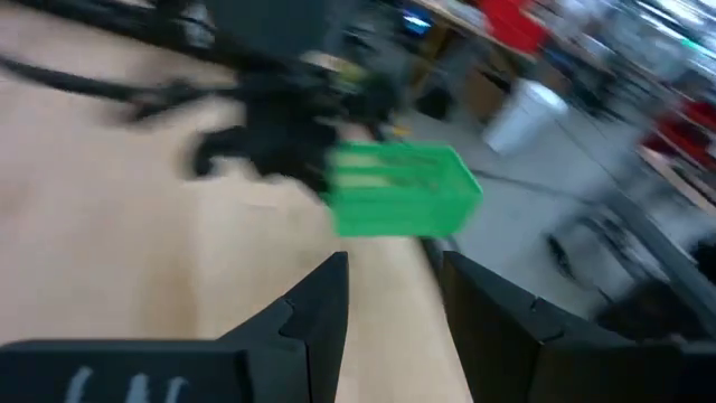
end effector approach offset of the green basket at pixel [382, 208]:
23 cm
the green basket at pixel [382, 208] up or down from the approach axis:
down
